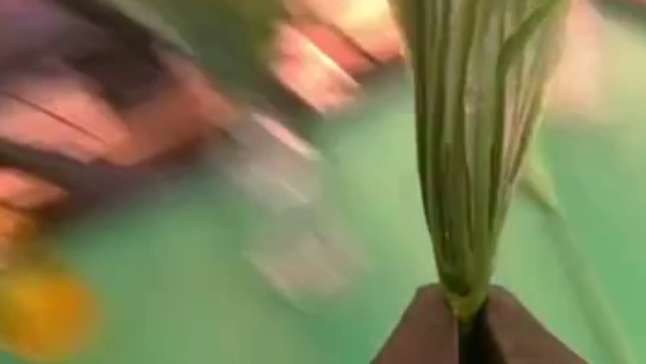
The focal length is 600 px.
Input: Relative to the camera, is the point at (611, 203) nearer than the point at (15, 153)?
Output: yes
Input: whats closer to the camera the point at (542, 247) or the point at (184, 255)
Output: point at (542, 247)
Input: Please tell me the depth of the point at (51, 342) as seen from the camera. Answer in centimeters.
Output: 42.8
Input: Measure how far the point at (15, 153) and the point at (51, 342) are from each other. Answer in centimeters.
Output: 17.0
